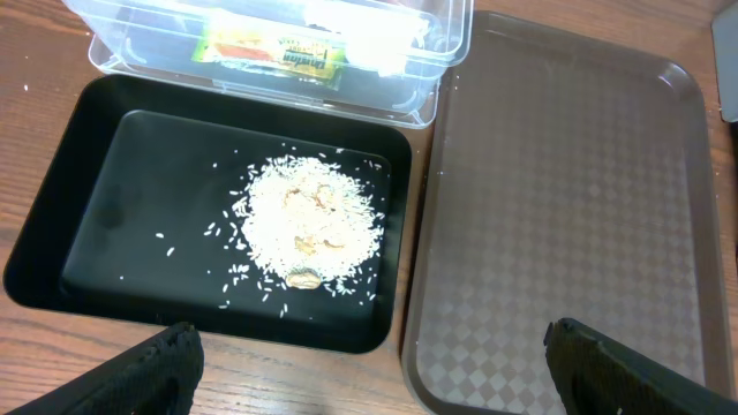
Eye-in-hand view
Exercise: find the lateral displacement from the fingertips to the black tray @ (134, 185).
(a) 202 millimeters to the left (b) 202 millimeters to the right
(a) 202 millimeters to the left
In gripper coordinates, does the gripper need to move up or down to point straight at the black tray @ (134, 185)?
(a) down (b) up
(a) down
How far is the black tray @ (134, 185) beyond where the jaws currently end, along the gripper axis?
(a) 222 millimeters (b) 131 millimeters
(a) 222 millimeters
